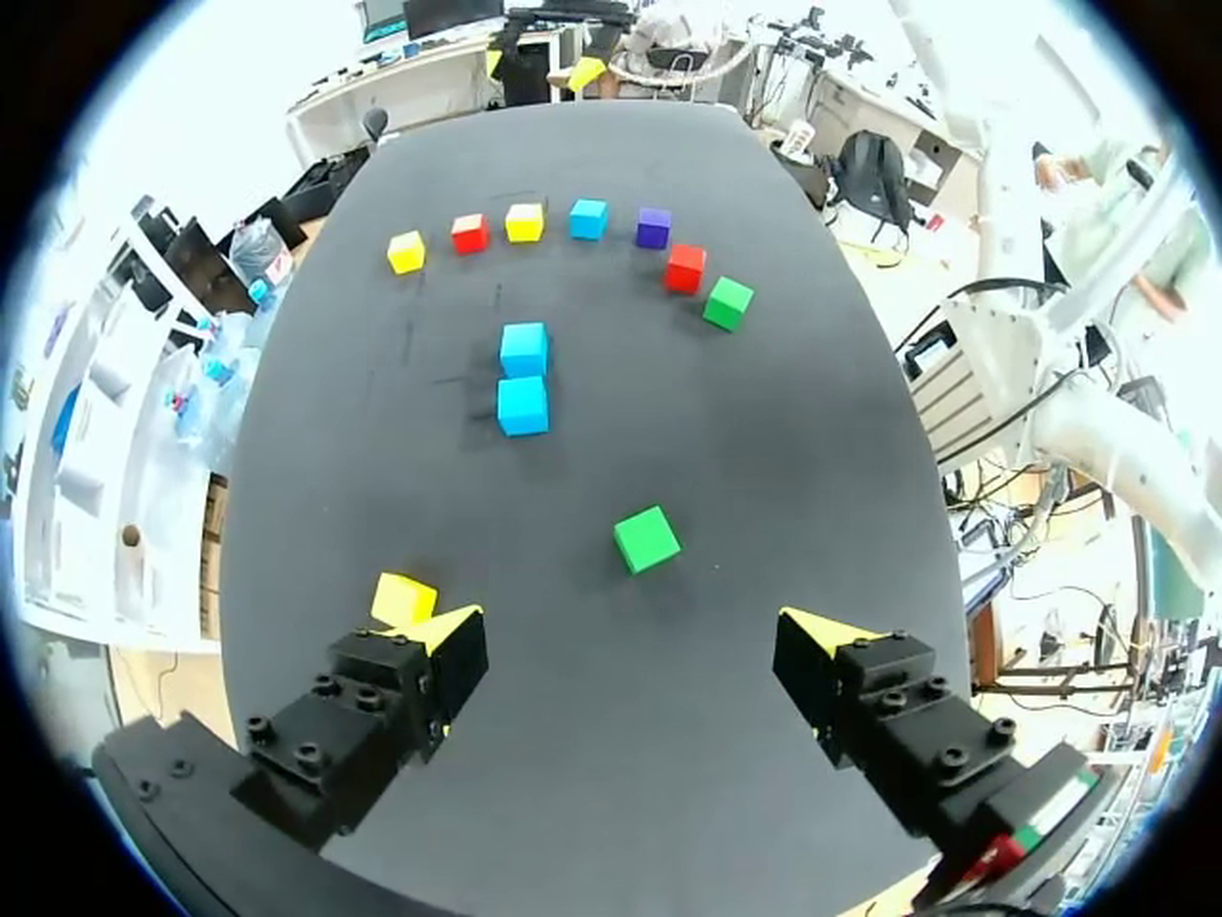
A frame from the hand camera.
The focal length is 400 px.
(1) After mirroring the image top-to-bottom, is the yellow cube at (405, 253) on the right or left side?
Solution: left
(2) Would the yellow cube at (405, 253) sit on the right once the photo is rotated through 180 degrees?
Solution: yes
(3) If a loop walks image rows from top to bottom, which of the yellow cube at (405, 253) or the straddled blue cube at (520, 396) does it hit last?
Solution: the straddled blue cube
